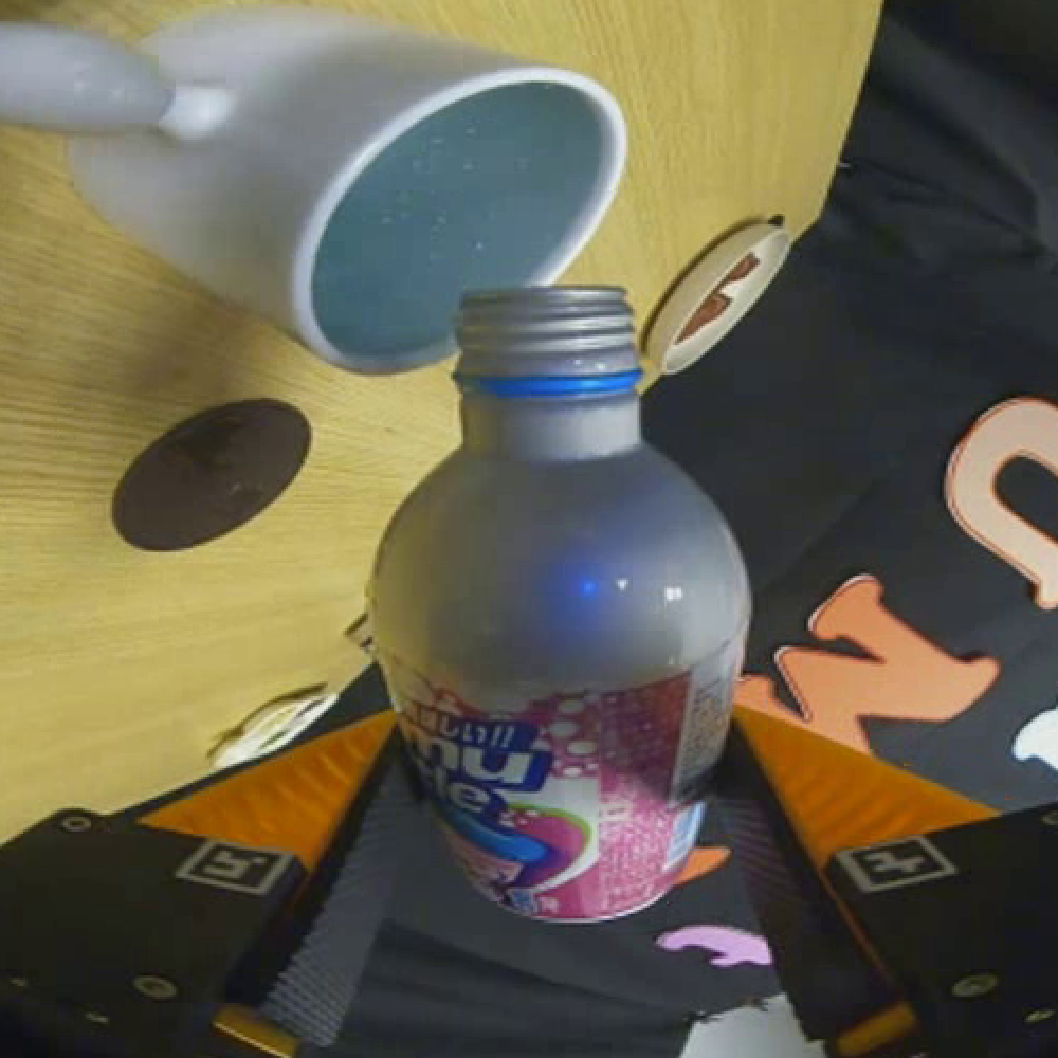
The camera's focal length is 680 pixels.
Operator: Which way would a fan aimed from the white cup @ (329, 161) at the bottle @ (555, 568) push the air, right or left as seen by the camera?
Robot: Right
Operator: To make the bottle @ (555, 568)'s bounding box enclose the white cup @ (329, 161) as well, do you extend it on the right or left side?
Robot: Left
